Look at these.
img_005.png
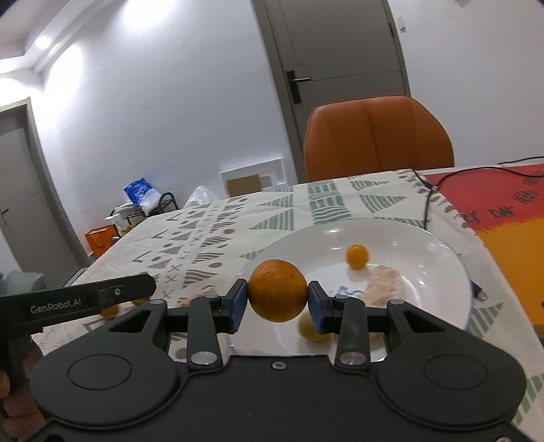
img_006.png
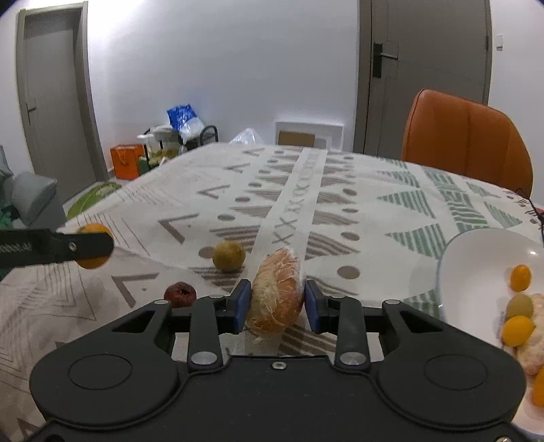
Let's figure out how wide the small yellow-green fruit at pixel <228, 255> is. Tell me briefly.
Looks like 27 mm.
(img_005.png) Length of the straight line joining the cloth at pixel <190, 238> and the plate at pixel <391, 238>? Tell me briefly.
It comes to 333 mm.
